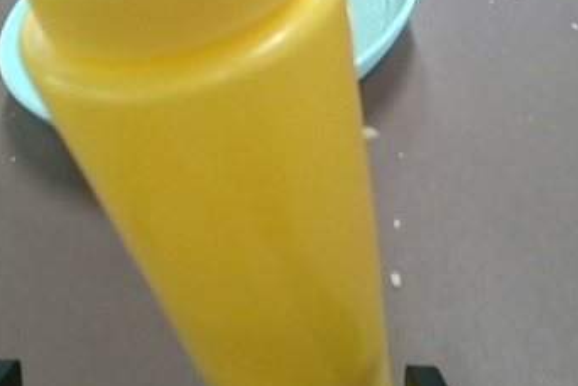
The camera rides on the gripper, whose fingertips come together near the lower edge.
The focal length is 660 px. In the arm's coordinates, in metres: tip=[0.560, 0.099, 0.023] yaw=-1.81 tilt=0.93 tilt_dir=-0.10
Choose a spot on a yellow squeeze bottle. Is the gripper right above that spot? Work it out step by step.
Yellow squeeze bottle: at (208, 192)
Going straight down, the gripper lands at: (219, 380)
Gap right in the picture ≈ 0.020 m
Gap up in the picture ≈ -0.017 m (measured parallel to the ground, though from here the point appears above the landing spot)
Picture right, in the arm's axes = (cos(yaw), sin(yaw)) = (cos(-1.81), sin(-1.81)) = (-0.237, -0.972)
Picture up, in the arm's axes = (-sin(yaw), cos(yaw)) = (0.972, -0.237)
Move = gap right · picture right + gap up · picture up = 0.020 · (-0.237, -0.972) + (-0.017) · (0.972, -0.237) = (-0.021, -0.015) m
Target = tip + move = (0.560, 0.099) + (-0.021, -0.015) = (0.539, 0.084) m
Length of the move = √((-0.021)² + (-0.015)²) = 0.026 m
Lined up (within 0.02 m)? 0.026 ≥ 0.02, so no
